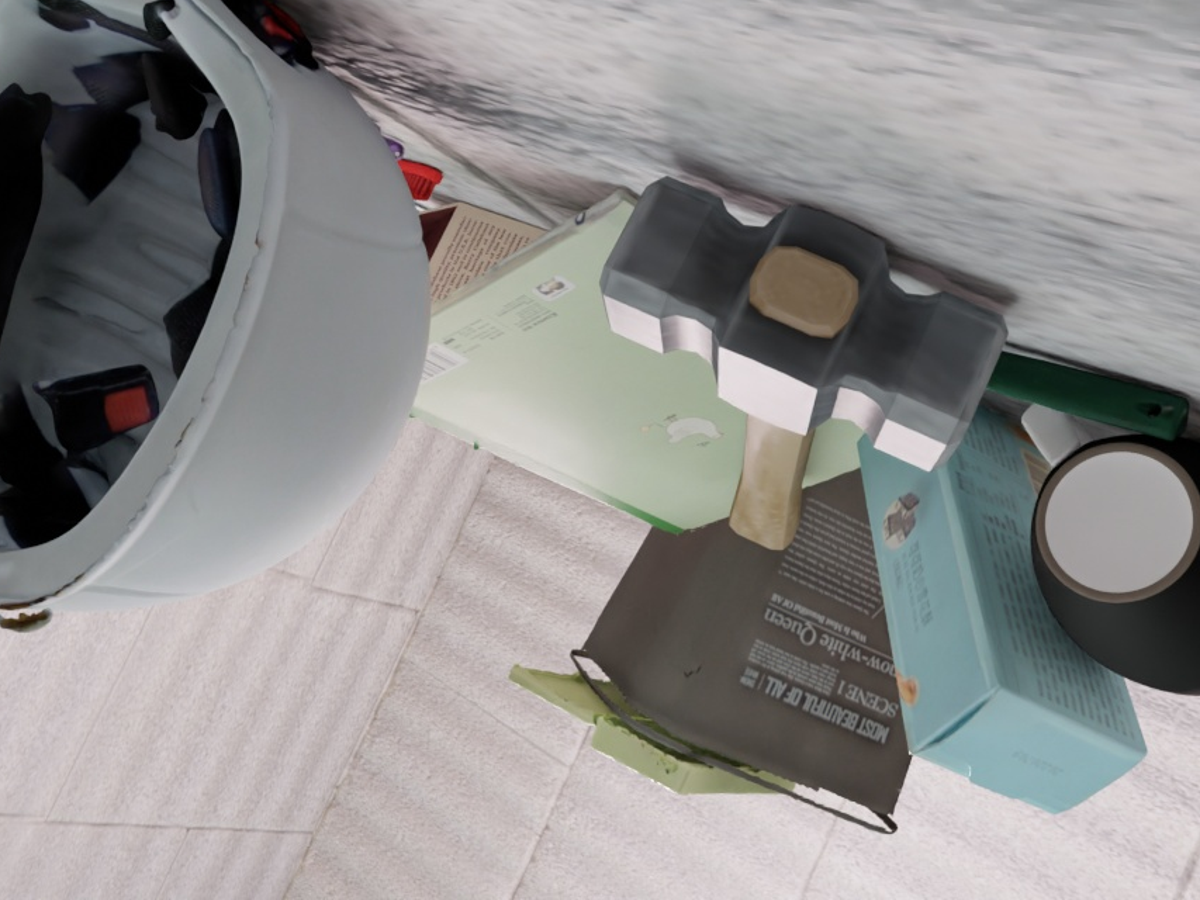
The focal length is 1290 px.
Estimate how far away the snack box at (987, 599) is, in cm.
52.4
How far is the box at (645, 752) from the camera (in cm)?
81.1
